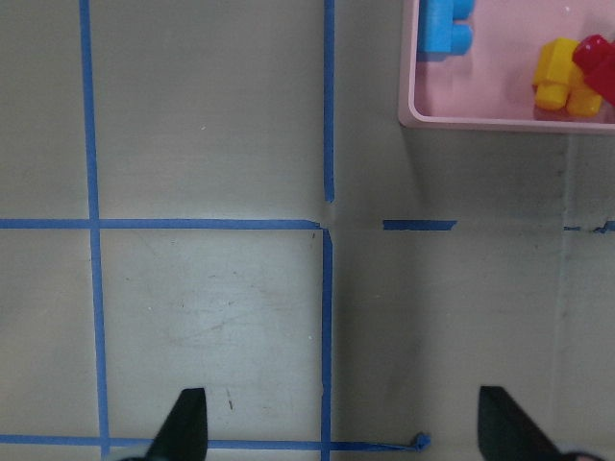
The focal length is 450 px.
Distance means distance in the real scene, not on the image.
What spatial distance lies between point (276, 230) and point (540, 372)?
0.314 metres

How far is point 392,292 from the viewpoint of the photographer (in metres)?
0.462

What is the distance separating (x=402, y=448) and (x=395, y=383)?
0.072m

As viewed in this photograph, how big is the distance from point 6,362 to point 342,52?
48.1cm

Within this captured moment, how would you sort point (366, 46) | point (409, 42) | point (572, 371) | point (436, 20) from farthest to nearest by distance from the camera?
point (572, 371) → point (366, 46) → point (436, 20) → point (409, 42)

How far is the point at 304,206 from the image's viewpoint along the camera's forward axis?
0.454 meters

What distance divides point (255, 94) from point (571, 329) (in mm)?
404

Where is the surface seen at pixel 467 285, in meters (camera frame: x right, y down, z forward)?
(0.162, 0.055, 0.459)

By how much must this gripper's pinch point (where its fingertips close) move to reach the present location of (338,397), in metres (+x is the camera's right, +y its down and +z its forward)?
(0.018, 0.118, 0.315)

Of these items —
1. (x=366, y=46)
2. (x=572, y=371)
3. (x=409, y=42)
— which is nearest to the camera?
(x=409, y=42)

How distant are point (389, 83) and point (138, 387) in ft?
1.348

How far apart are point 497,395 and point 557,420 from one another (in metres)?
0.424

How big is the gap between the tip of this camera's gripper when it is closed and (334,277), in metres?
0.301

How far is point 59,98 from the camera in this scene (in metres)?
0.447

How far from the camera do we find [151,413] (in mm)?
481

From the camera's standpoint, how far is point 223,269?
1.518 feet

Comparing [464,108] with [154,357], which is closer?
[464,108]

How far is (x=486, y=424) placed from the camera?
5.43 inches

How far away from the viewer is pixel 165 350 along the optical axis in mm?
473

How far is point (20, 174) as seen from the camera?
456mm

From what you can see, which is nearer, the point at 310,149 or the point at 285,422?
the point at 310,149

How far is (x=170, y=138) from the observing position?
1.475ft

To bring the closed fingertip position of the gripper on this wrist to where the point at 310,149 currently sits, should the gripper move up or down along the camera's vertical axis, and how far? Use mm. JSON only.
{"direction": "up", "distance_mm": 141}

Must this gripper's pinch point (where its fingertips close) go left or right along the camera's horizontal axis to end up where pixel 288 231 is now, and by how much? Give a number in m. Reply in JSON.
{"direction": "left", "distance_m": 0.034}

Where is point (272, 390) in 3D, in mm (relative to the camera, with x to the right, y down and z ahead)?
(-40, 169, 476)

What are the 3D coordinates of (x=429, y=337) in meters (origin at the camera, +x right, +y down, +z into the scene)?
(0.124, 0.110, 0.466)

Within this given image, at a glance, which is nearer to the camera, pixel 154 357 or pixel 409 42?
pixel 409 42
